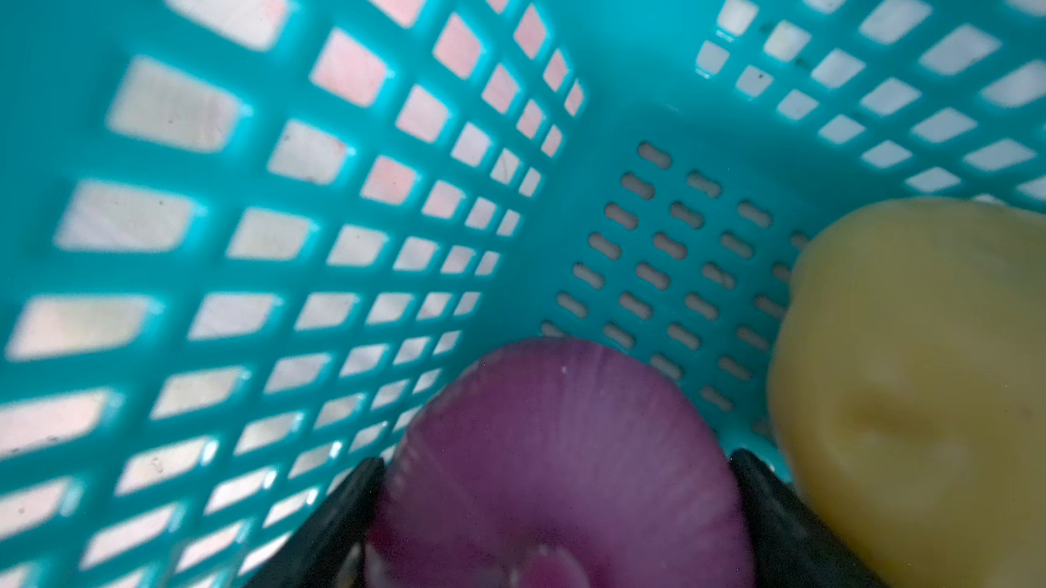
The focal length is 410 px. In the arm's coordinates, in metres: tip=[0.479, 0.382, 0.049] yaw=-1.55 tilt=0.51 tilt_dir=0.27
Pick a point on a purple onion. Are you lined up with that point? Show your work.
Purple onion: pixel (557, 427)
Going straight down, the gripper lands at: (546, 475)
Gap right in the image ≈ 0.005 m
Gap up in the image ≈ 0.019 m
Image right, in the arm's axes = (cos(yaw), sin(yaw)) = (cos(-1.55), sin(-1.55)) = (0.021, -1.000)
Image up, in the arm's axes = (-sin(yaw), cos(yaw)) = (1.000, 0.021)
Move = gap right · image right + gap up · image up = 0.005 · (0.021, -1.000) + 0.019 · (1.000, 0.021) = (0.019, -0.005) m
New position = tip + move = (0.479, 0.382) + (0.019, -0.005) = (0.498, 0.377) m
Distance to move = √(0.019² + (-0.005)²) = 0.01965 m
Lined up (within 0.02 m)? 0.01965 < 0.02, so yes
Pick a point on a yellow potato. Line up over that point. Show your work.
Yellow potato: pixel (947, 394)
Going straight down, the gripper lands at: (546, 475)
Gap right in the image ≈ 0.067 m
Gap up in the image ≈ 0.026 m
Image right, in the arm's axes = (cos(yaw), sin(yaw)) = (cos(-1.55), sin(-1.55)) = (0.021, -1.000)
Image up, in the arm's axes = (-sin(yaw), cos(yaw)) = (1.000, 0.021)
Move = gap right · image right + gap up · image up = 0.067 · (0.021, -1.000) + 0.026 · (1.000, 0.021) = (0.027, -0.066) m
New position = tip + move = (0.479, 0.382) + (0.027, -0.066) = (0.506, 0.316) m
Distance to move = √(0.027² + (-0.066)²) = 0.071 m
Lined up to begin with (within 0.02 m)? 0.071 ≥ 0.02, so no
